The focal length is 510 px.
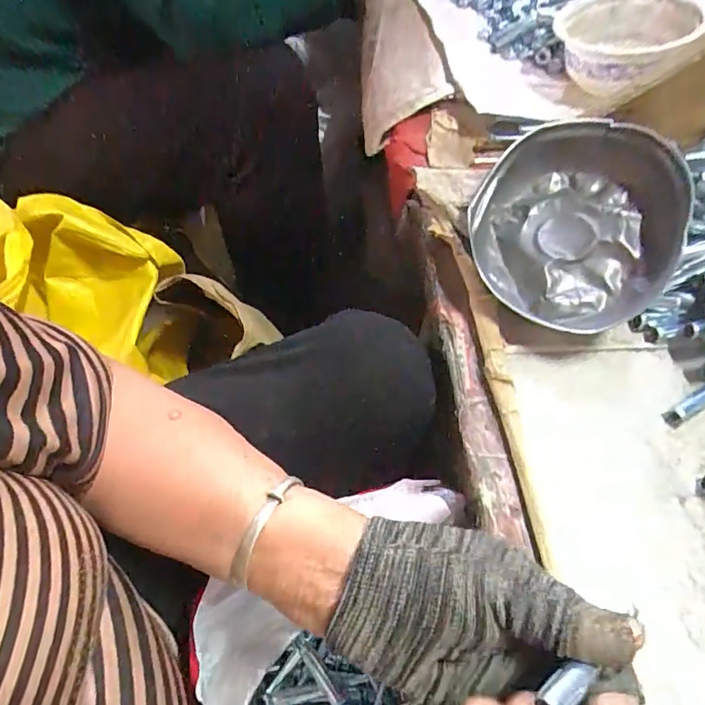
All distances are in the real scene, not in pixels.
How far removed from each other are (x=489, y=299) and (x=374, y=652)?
240mm

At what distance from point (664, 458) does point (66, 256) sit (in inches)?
23.94

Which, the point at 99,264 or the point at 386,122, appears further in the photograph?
the point at 99,264

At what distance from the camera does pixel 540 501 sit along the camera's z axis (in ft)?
1.001

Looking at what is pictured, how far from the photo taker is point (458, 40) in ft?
1.690

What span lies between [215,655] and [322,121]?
2.022 feet

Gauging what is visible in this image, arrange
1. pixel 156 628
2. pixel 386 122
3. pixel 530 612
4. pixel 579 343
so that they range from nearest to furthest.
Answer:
pixel 530 612 < pixel 156 628 < pixel 579 343 < pixel 386 122

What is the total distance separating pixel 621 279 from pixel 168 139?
0.460 metres

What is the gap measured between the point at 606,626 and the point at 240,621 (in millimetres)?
258

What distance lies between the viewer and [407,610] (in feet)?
0.701

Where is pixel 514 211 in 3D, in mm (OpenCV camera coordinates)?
(122, -107, 402)

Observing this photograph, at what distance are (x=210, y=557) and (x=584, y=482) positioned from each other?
225mm

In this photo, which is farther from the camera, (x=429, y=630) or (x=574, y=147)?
(x=574, y=147)

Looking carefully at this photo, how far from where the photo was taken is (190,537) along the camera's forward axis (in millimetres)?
257

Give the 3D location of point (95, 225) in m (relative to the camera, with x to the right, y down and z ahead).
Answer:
(-0.288, -0.141, 0.552)

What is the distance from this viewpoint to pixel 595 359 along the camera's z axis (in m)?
0.358

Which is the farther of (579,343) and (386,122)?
(386,122)

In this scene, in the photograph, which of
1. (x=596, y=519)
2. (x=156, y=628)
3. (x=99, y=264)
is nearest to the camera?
(x=156, y=628)

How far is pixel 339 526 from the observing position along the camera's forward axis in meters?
0.247

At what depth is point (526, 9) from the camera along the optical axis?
543 mm

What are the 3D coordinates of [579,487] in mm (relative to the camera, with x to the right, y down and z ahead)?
(137, 82, 314)

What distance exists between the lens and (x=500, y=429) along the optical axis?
1.099ft

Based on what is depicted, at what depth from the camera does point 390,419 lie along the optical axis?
2.045 feet
